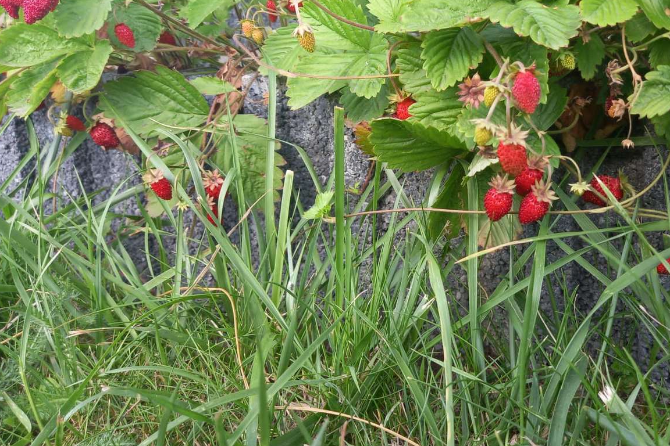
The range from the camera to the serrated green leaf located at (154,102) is 14 in.
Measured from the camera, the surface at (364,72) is 12 in away.
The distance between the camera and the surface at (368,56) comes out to 12 in.
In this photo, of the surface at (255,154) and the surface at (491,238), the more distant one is the surface at (255,154).
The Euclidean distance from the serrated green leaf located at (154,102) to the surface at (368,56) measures 4 in.
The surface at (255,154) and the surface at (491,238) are 4 in apart.
